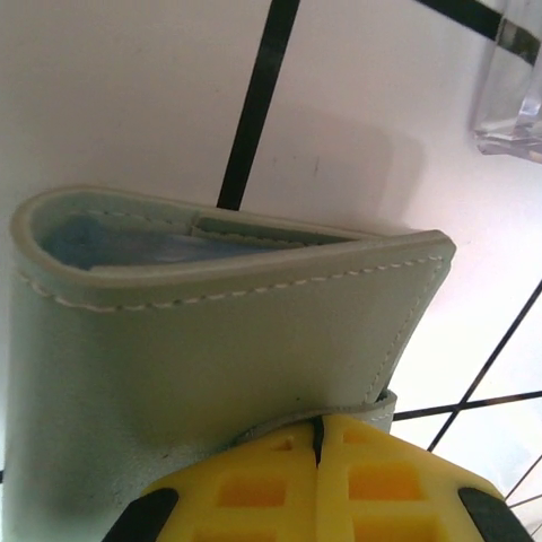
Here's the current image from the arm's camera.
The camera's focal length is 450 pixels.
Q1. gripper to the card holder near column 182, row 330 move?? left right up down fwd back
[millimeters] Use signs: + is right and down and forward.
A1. (-17, -41, -20)

